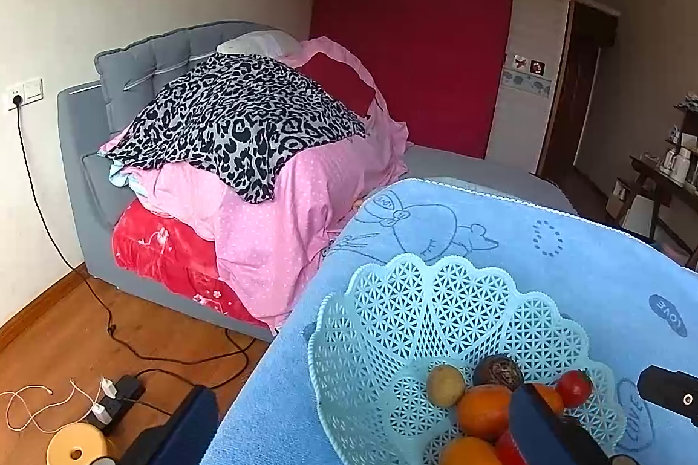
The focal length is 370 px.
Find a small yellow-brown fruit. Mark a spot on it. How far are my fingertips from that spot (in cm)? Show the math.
Where the fingertips would meet: at (359, 382), depth: about 13.1 cm
Small yellow-brown fruit: at (444, 384), depth: about 23.2 cm
Ahead = object depth - fingertip depth = 23.2 - 13.1 = 10.1 cm
Right of the fingertips: about 5.5 cm
Down from the fingertips: about 3.0 cm
Distance = sqrt(ahead^2 + right^2 + down^2) = sqrt(10.1^2 + 5.5^2 + 3.0^2) = 11.9 cm
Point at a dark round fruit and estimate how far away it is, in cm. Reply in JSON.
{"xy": [498, 372], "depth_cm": 24.9}
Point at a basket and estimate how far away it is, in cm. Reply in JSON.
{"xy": [365, 326], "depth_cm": 25.5}
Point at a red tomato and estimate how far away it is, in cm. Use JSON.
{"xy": [574, 387], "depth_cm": 21.5}
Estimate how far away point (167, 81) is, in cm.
130.8
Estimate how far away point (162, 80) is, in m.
1.283
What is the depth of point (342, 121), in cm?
127.8
